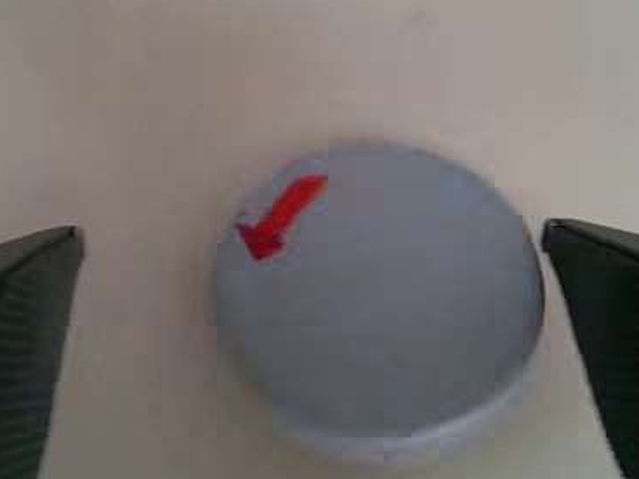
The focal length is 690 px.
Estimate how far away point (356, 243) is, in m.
0.101
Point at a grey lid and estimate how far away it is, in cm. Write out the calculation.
Pixel: (377, 302)
Endpoints: (279, 168), (480, 426)
Apparent size = √((480 - 279)² + (426 - 168)²) = 327 px
True size ≈ 4.9 cm
Depth = focal length · true size / apparent size = 690 · 4.9 / 327 = 10.3 cm
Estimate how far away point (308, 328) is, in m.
0.095
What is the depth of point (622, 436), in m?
0.080
